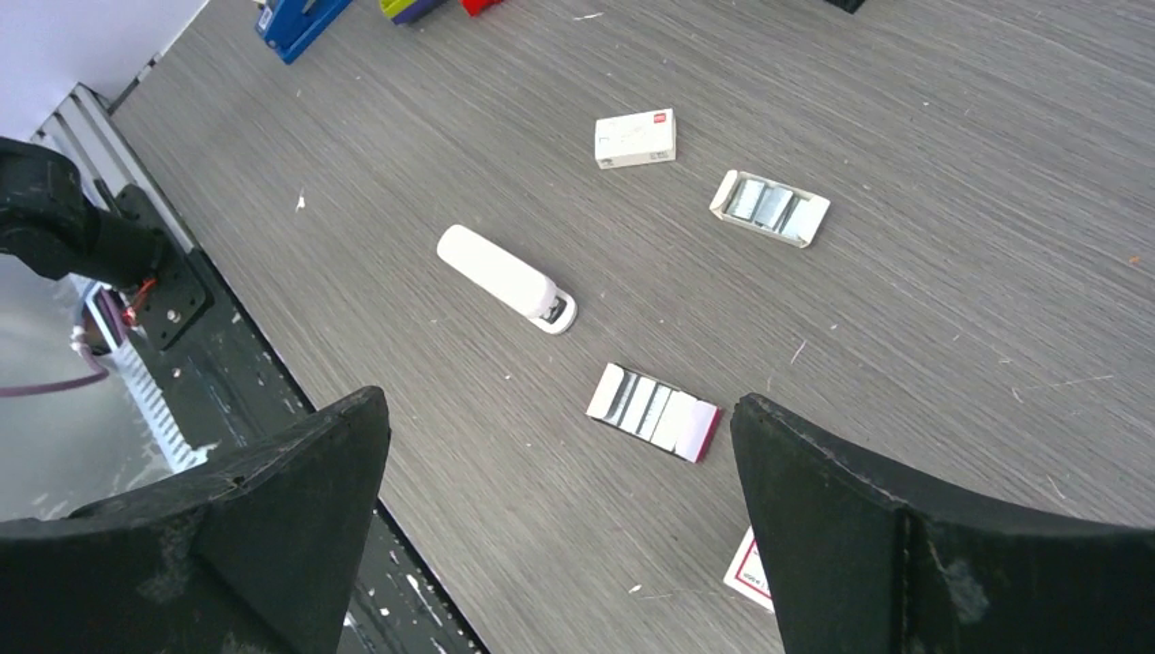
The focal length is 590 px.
1. What's the small white box at (635, 139)'s width, in inches? Just the number.
1.4
2. Sanity check: how long is the small white box at (635, 139) really, in inches? Just the number.
2.2
3. Depth of the small white box at (635, 139) from the viewer, in inches? Just the number.
15.9
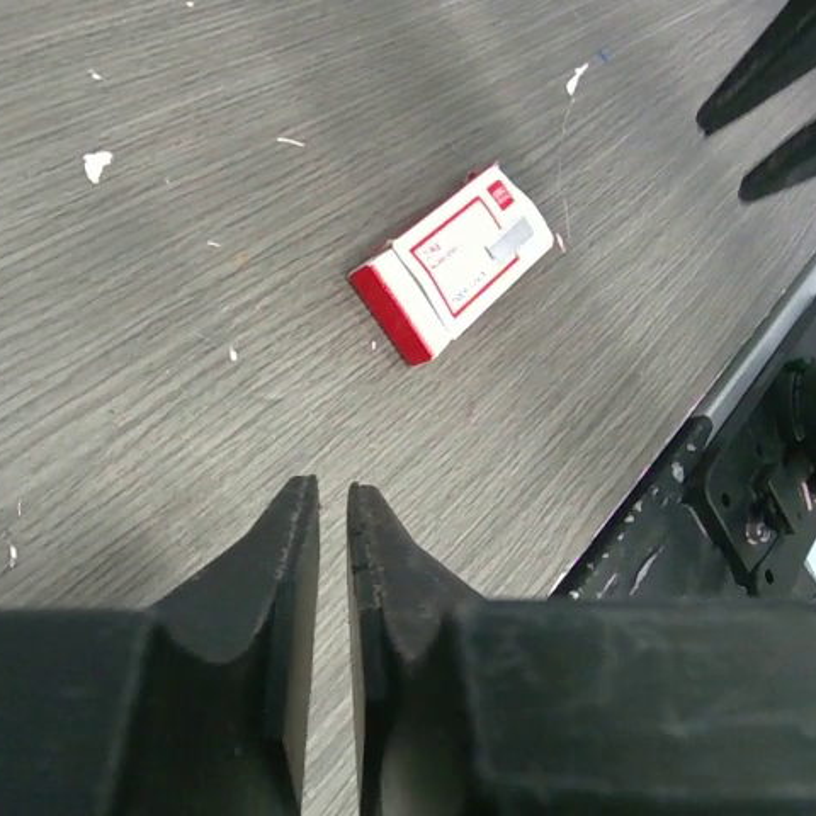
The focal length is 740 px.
4. What's the red-and-white box's width, in inches? Just the number.
1.4
5. Depth of the red-and-white box from the viewer, in inches? Just the number.
9.4
